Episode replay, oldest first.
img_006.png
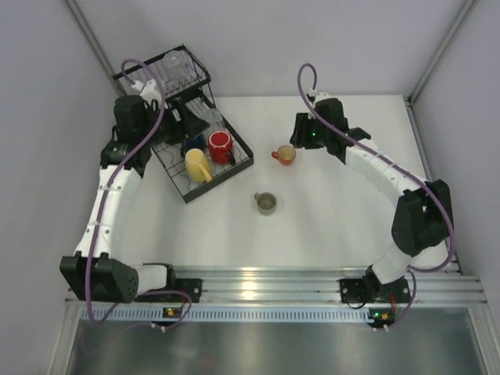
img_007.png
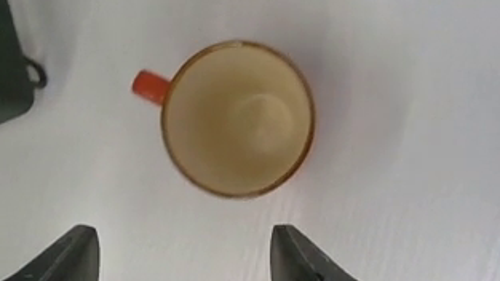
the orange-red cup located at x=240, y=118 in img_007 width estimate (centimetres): 6.3
